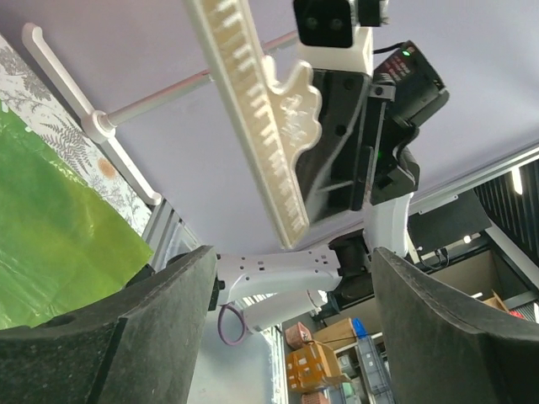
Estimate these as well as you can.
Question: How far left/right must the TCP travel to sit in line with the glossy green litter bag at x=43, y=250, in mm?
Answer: 164 millimetres to the left.

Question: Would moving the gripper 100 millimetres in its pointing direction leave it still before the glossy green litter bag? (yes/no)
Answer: No.

